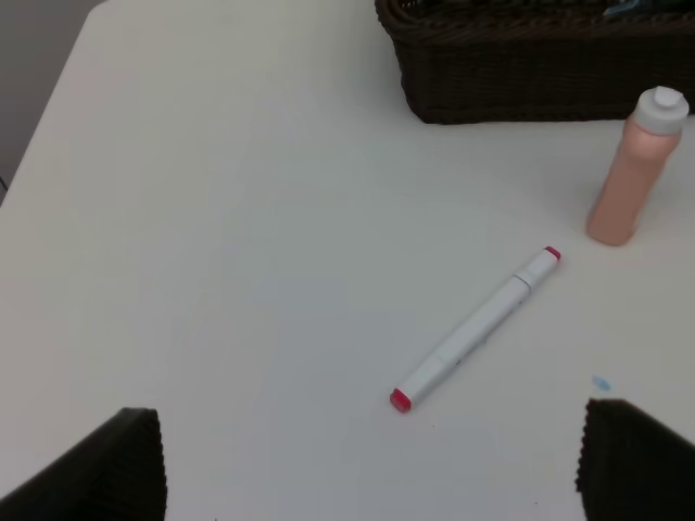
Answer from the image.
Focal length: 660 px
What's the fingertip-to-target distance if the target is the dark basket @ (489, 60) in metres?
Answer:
about 0.372 m
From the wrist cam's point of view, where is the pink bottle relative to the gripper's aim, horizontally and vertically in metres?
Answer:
0.158 m right, 0.003 m up
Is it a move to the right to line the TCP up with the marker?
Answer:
yes
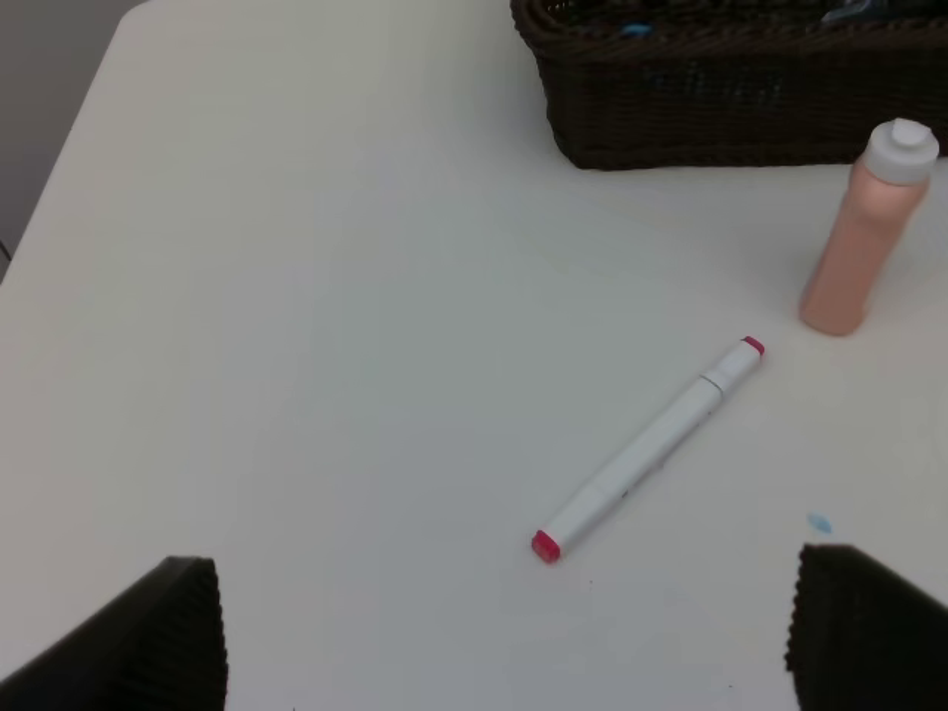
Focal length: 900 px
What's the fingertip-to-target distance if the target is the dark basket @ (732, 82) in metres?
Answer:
about 0.410 m
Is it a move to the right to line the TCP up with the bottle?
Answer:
yes
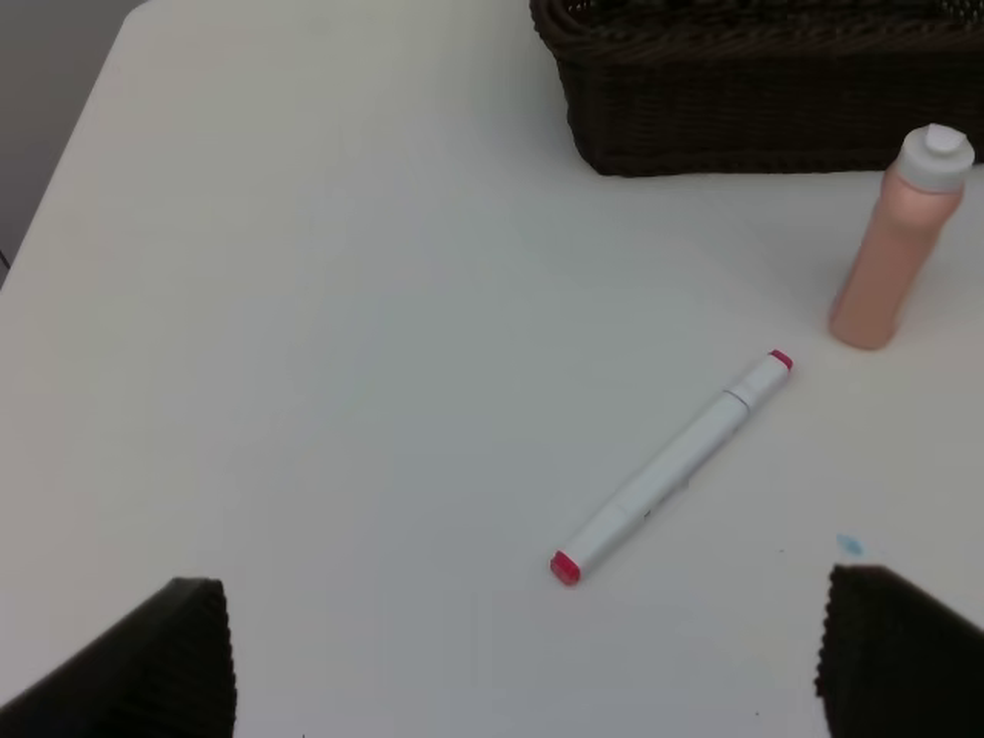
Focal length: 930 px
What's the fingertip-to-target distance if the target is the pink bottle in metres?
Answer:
about 0.298 m
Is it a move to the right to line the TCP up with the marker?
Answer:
yes
